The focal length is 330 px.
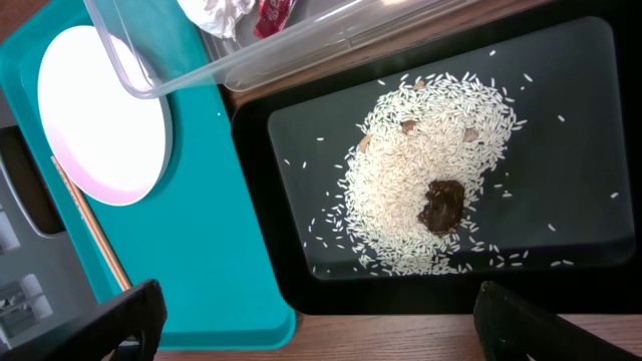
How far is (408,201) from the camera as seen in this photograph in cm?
26.4

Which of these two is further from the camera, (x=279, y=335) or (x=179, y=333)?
(x=179, y=333)

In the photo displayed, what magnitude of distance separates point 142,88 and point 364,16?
0.16 metres

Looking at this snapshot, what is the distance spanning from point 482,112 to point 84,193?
46.4 cm

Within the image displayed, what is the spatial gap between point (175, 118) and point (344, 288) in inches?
9.50

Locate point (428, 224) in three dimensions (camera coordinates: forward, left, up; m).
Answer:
(0.261, -0.089, -0.036)

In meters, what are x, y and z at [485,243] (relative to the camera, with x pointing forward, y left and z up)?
(0.252, -0.130, -0.050)

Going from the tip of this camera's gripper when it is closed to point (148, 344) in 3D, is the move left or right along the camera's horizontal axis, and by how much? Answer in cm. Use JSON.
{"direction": "left", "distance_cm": 4.6}

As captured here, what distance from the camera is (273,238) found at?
0.991ft

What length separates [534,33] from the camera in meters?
0.21

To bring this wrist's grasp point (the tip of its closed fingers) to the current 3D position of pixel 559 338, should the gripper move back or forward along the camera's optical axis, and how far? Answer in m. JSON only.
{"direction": "back", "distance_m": 0.032}

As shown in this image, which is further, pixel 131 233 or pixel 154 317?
pixel 131 233

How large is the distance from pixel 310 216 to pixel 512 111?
0.18m

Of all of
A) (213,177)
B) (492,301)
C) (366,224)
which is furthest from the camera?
(213,177)

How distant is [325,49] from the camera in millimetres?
256

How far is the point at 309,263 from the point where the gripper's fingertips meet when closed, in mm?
228

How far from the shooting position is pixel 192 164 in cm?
34.2

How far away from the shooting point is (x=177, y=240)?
377mm

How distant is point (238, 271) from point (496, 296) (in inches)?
12.16

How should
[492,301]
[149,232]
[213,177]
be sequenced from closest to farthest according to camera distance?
[492,301]
[213,177]
[149,232]

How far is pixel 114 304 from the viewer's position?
7.5 centimetres

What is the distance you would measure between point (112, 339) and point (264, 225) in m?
0.23

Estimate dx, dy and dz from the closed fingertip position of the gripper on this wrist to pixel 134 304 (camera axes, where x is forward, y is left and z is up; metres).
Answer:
(-0.014, 0.046, 0.004)

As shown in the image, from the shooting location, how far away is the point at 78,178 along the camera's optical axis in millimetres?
384

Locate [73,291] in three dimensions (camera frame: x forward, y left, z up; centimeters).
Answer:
(44.3, 33.6, -15.4)

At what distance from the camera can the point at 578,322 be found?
241mm
